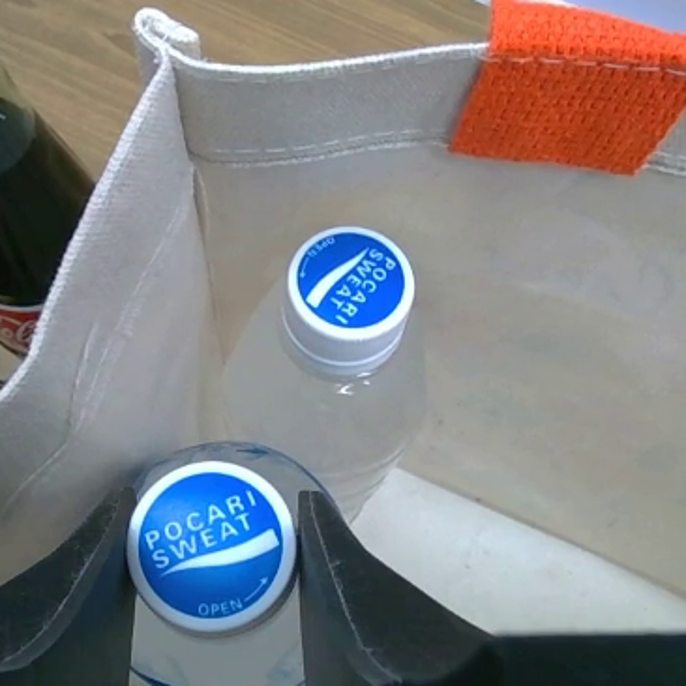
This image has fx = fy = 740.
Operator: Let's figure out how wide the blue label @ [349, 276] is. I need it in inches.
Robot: 1.0in
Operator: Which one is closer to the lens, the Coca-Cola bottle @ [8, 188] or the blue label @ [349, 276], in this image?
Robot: The blue label
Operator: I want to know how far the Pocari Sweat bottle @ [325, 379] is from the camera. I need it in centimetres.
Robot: 18.2cm
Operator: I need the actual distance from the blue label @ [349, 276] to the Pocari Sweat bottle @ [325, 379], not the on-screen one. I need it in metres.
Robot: 0.027m
